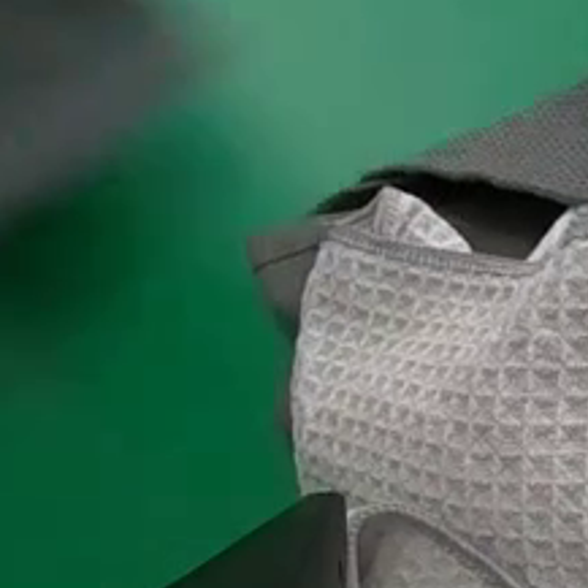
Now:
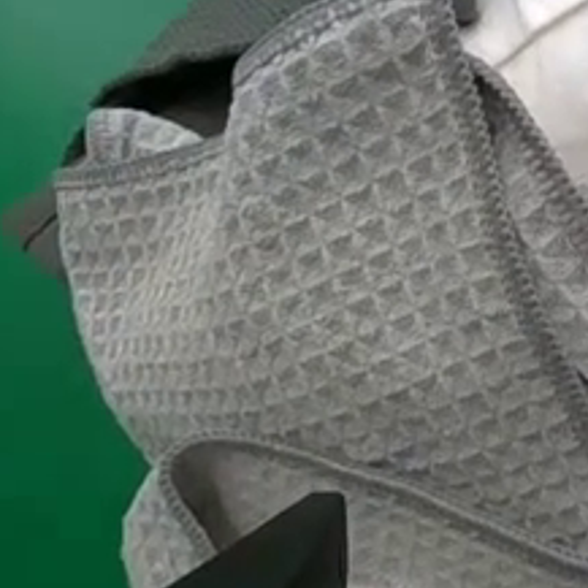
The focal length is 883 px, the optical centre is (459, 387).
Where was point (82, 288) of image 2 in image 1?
[313, 329]
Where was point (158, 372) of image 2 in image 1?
[371, 433]
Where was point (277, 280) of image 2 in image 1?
[539, 407]
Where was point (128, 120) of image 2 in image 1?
[413, 207]
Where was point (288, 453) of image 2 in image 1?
[471, 554]
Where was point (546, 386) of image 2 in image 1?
out of view
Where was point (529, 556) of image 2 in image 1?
out of view
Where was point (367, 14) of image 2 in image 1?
out of view
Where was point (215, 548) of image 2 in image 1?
out of view
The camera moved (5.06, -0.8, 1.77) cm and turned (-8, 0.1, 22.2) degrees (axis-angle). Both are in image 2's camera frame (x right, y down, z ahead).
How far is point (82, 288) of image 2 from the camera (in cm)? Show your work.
Same point in image 1: (313, 329)
Lens distortion: small
Corrected for the turn = (313, 329) rotated by (8, -0.1, -22.2) degrees = (274, 268)
Disparity in x = 274 - 82 = 192 px
Pixels from centre = 274 - 459 = -185 px
Depth = (focal length * move right - pixels from centre * move ahead) / disparity = (883 * 5.06 - (-185) * 1.77) / 192 = (4467.98 - (-327.45)) / 192 = 4795.43 / 192 = 25.0 cm
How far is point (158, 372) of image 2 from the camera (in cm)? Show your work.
Same point in image 1: (371, 433)
Lens distortion: small
Corrected for the turn = (371, 433) rotated by (8, -0.1, -22.2) degrees = (370, 343)
Disparity in x = 370 - 158 = 212 px
Pixels from centre = 370 - 459 = -89 px
Depth = (focal length * move right - pixels from centre * move ahead) / disparity = (883 * 5.06 - (-89) * 1.77) / 212 = (4467.98 - (-157.53)) / 212 = 4625.51 / 212 = 21.8 cm
